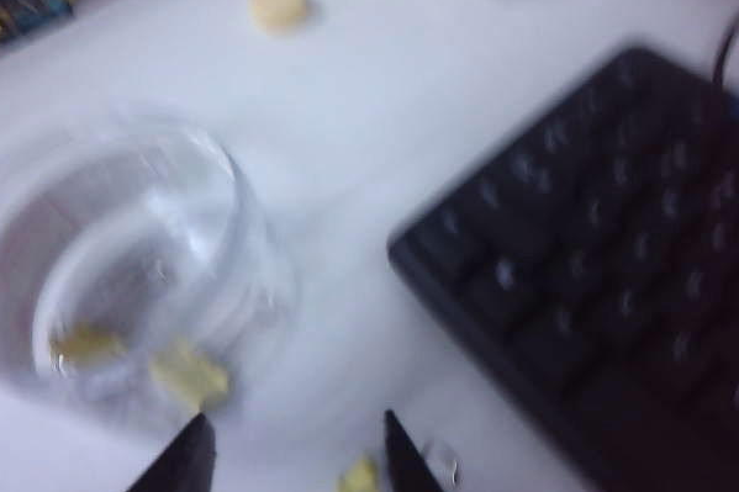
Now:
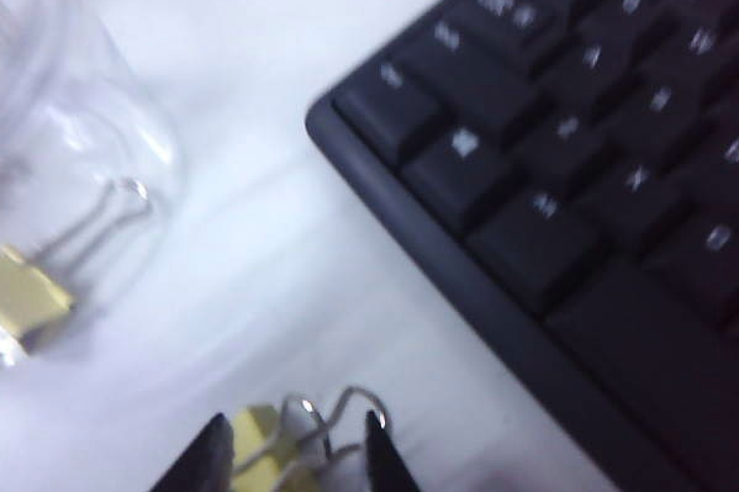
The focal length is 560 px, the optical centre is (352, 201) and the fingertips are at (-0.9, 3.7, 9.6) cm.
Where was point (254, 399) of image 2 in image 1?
[365, 449]
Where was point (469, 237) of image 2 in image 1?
[508, 342]
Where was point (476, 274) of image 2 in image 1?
[514, 368]
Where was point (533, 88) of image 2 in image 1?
[552, 237]
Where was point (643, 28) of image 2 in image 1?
[628, 198]
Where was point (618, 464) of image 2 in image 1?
out of view
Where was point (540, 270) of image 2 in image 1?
[558, 367]
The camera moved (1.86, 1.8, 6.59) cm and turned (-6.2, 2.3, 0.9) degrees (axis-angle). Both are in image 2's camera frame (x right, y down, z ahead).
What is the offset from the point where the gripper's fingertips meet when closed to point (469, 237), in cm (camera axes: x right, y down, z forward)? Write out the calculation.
Match in image 1: (508, 342)
Lens distortion: small
Corrected for the turn = (508, 342) rotated by (6.2, -2.3, -0.9) degrees = (483, 276)
Shift in y = 276 - 237 = 39 px
Pixels from centre = 276 - 201 = 75 px
Depth = (focal length × move down - pixels from centre × move ahead) / shift = (560 × 1.8 - 75 × 6.59) / 39 = (1008 - 494.25) / 39 = 513.75 / 39 = 13.2 cm
Right of the camera = (x - centre x) × depth / focal length = (469 - 352) × 13.2 / 560 = 2.8 cm
Down from the camera = (y - centre y) × depth / focal length = (237 - 201) × 13.2 / 560 = 0.8 cm
Offset = (right, down, depth) - fingertips = (2.8, 0.8, 13.2) - (-0.9, 3.7, 9.6) = (3.7, -2.9, 3.6) cm
Between the fingers? no
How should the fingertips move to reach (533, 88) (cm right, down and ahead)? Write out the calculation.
Match in image 1: (552, 237)
Lens distortion: small
Corrected for the turn = (552, 237) rotated by (6.2, -2.3, -0.9) degrees = (527, 173)
Shift in y = 173 - 88 = 85 px
Pixels from centre = 173 - 201 = -28 px
Depth = (focal length × move down - pixels from centre × move ahead) / shift = (560 × 1.8 - (-28) × 6.59) / 85 = (1008 - (-184.52)) / 85 = 1192.52 / 85 = 14.0 cm
Right of the camera = (x - centre x) × depth / focal length = (533 - 352) × 14.0 / 560 = 4.5 cm
Down from the camera = (y - centre y) × depth / focal length = (88 - 201) × 14.0 / 560 = -2.8 cm
Offset = (right, down, depth) - fingertips = (4.5, -2.8, 14.0) - (-0.9, 3.7, 9.6) = (5.4, -6.5, 4.4) cm
Between the fingers? no
